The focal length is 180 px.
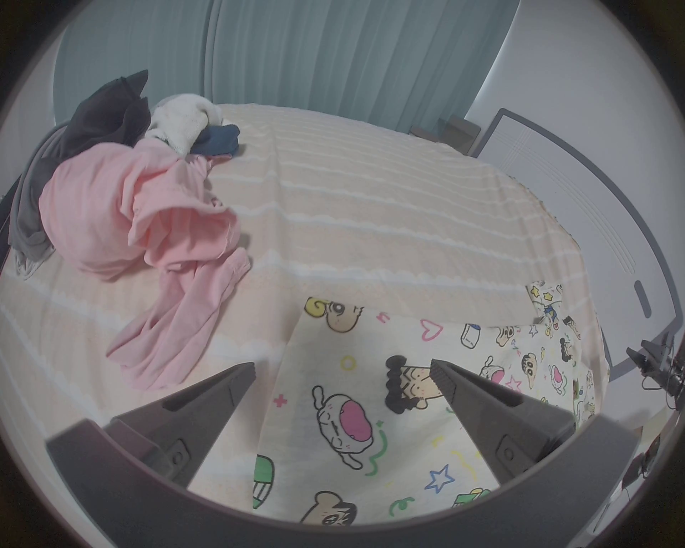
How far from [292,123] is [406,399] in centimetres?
72.7

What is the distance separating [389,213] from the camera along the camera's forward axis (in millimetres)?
264

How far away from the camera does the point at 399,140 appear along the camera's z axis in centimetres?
68.0

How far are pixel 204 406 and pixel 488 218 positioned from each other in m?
0.587

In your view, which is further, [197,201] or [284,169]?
[284,169]

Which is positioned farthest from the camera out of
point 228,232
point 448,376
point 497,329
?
point 497,329

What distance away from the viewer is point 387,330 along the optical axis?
0.151 metres

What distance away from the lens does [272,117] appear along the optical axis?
1.667 feet

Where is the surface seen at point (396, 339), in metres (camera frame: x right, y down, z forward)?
(0.046, 0.056, 0.147)

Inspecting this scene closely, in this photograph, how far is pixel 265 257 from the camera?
16.3 centimetres

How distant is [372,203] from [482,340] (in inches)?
9.20

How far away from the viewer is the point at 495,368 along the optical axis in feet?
0.494

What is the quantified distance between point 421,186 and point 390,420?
43.7 centimetres

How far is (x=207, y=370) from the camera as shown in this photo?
0.326 feet

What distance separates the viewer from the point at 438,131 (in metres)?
1.142

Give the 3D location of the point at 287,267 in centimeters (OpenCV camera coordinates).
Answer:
(-5.0, -0.6, 16.4)

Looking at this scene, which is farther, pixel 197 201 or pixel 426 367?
pixel 426 367

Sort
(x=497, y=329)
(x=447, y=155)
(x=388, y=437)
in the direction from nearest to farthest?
(x=388, y=437) → (x=497, y=329) → (x=447, y=155)

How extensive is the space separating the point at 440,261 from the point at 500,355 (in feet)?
0.460

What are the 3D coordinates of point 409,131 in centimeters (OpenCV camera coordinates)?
(51.4, -109.0, 114.6)

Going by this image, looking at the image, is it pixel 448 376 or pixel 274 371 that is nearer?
pixel 448 376

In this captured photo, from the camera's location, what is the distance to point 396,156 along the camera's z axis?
1.602 feet

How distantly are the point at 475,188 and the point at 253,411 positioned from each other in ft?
2.468
